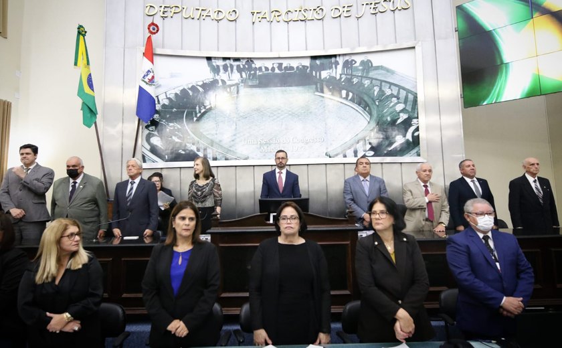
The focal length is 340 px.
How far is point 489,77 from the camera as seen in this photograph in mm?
5043

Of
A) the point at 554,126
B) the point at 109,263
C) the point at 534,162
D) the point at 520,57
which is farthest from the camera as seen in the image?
the point at 554,126

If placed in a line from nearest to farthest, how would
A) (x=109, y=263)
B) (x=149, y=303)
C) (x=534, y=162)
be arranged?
(x=149, y=303), (x=109, y=263), (x=534, y=162)

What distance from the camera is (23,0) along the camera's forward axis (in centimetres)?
572

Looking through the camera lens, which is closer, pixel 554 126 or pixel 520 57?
pixel 520 57

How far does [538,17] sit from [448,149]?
7.20ft

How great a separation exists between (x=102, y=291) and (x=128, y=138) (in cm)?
371

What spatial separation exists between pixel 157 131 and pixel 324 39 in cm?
308

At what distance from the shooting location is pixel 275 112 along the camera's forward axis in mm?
5359

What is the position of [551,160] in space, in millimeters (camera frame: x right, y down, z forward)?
(4767, -230, 5910)

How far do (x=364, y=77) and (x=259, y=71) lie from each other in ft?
5.51

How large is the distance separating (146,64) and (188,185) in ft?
6.34

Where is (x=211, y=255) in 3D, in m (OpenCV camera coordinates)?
(-0.42, 0.50, 2.06)

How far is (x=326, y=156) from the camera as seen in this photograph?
5.29 metres

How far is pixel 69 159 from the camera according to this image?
147 inches

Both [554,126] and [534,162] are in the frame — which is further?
[554,126]

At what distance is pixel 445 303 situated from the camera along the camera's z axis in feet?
7.36

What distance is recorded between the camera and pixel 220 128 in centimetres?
530

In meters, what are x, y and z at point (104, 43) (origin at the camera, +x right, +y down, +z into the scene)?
(-2.89, -2.12, 5.47)

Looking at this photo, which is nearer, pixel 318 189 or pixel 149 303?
pixel 149 303

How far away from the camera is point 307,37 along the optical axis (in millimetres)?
5531

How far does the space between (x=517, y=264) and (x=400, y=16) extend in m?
4.60

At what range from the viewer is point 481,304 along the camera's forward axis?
6.77ft
